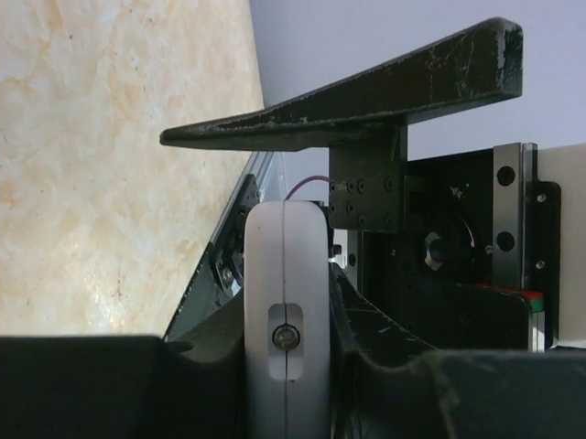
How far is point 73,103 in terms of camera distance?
25.6cm

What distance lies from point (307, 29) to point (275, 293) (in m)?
0.693

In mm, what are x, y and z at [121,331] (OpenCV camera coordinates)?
(-137, 90, 318)

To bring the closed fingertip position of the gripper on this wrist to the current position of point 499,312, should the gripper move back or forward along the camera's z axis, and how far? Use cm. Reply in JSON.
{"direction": "back", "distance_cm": 3.0}

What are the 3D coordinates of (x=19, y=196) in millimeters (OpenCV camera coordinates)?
(-151, -13, 219)

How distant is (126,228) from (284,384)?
28.2 cm

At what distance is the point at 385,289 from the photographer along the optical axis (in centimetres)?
16.5

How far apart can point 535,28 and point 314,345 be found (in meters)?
0.743

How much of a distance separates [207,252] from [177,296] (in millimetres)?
86

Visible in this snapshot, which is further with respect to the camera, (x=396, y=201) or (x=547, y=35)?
(x=547, y=35)

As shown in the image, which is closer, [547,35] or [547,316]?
[547,316]

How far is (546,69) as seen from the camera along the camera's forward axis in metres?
0.652

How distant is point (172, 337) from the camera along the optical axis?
1.304 ft

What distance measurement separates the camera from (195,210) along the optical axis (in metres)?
0.445

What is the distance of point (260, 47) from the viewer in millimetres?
708

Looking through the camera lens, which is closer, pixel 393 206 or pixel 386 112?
pixel 386 112

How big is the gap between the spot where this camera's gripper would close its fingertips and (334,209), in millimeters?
49

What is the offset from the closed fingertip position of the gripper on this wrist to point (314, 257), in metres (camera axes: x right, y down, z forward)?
(0.002, -0.012, -0.073)

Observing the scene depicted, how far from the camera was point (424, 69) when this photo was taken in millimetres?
119

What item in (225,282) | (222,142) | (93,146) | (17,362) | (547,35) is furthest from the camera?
(547,35)

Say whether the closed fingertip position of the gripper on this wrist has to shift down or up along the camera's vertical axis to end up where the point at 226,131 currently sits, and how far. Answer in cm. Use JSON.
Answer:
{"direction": "up", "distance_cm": 5.1}

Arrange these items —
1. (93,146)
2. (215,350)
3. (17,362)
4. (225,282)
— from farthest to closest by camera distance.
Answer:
(225,282) → (93,146) → (215,350) → (17,362)

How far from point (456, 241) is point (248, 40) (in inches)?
22.31

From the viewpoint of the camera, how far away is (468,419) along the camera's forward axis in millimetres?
35

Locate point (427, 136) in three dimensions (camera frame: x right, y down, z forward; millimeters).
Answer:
(257, -158, 751)

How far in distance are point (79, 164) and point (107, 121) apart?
0.147 ft

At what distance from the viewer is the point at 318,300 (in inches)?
2.95
